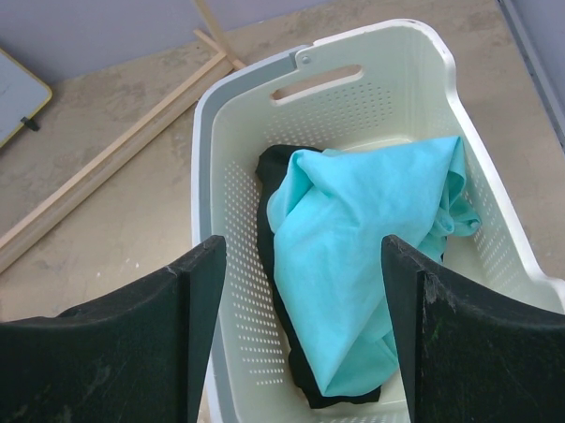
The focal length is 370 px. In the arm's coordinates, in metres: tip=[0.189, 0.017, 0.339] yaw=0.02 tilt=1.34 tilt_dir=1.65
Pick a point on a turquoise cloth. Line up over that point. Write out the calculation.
Turquoise cloth: at (338, 200)
Spot straight below the gripper: (368, 316)
Error right in the picture ~ -0.014 m
Error up in the picture ~ 0.098 m
Picture right, in the arm's axes = (cos(yaw), sin(yaw)) = (cos(0.02), sin(0.02)) = (1.000, 0.020)
Picture up, in the arm's axes = (-sin(yaw), cos(yaw)) = (-0.020, 1.000)
Move = error right * picture right + error up * picture up = -0.014 * (1.000, 0.020) + 0.098 * (-0.020, 1.000) = (-0.016, 0.098) m
Target = tip + move = (0.189, 0.017) + (-0.016, 0.098) = (0.173, 0.115) m
Distance to move = sqrt((-0.016)**2 + 0.098**2) = 0.099 m
Already lined up (within 0.02 m)? 0.099 >= 0.02, so no
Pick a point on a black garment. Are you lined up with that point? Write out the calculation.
Black garment: at (272, 169)
Spot straight below the gripper: (368, 316)
Error right in the picture ~ -0.112 m
Error up in the picture ~ 0.191 m
Picture right, in the arm's axes = (cos(yaw), sin(yaw)) = (cos(0.02), sin(0.02)) = (1.000, 0.020)
Picture up, in the arm's axes = (-sin(yaw), cos(yaw)) = (-0.020, 1.000)
Move = error right * picture right + error up * picture up = -0.112 * (1.000, 0.020) + 0.191 * (-0.020, 1.000) = (-0.116, 0.189) m
Target = tip + move = (0.189, 0.017) + (-0.116, 0.189) = (0.073, 0.206) m
Distance to move = sqrt((-0.116)**2 + 0.189**2) = 0.222 m
Lined up (within 0.02 m)? 0.222 >= 0.02, so no
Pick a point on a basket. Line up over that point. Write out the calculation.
Basket: at (388, 91)
Spot straight below the gripper: (368, 316)
Error right in the picture ~ 0.044 m
Error up in the picture ~ 0.265 m
Picture right, in the arm's axes = (cos(yaw), sin(yaw)) = (cos(0.02), sin(0.02)) = (1.000, 0.020)
Picture up, in the arm's axes = (-sin(yaw), cos(yaw)) = (-0.020, 1.000)
Move = error right * picture right + error up * picture up = 0.044 * (1.000, 0.020) + 0.265 * (-0.020, 1.000) = (0.039, 0.266) m
Target = tip + move = (0.189, 0.017) + (0.039, 0.266) = (0.228, 0.283) m
Distance to move = sqrt(0.039**2 + 0.266**2) = 0.269 m
Already lined up (within 0.02 m)? 0.269 >= 0.02, so no
